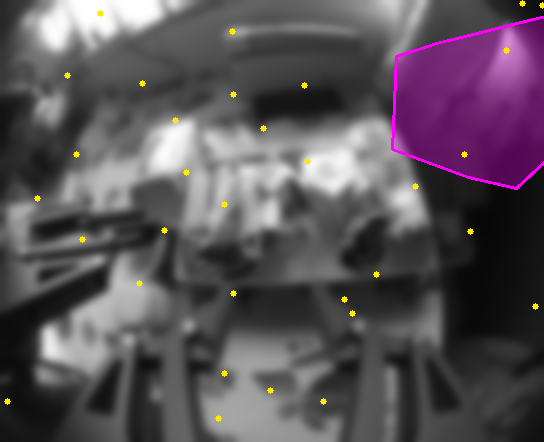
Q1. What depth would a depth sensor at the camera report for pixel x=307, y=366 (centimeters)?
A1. About 18.6 cm

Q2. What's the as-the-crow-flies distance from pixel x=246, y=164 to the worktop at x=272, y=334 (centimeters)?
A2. About 20.6 cm

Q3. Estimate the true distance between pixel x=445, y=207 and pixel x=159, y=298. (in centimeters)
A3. About 67.3 cm

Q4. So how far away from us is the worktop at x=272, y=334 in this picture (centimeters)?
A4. About 20.4 cm

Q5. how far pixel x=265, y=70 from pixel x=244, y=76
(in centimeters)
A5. About 4.1 cm

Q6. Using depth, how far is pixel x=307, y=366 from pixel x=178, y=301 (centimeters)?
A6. About 16.8 cm

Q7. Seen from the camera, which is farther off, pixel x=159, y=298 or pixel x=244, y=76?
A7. Pixel x=244, y=76

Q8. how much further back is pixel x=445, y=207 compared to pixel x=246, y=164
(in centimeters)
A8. About 18.0 cm

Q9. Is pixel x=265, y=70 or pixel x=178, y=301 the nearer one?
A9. Pixel x=178, y=301

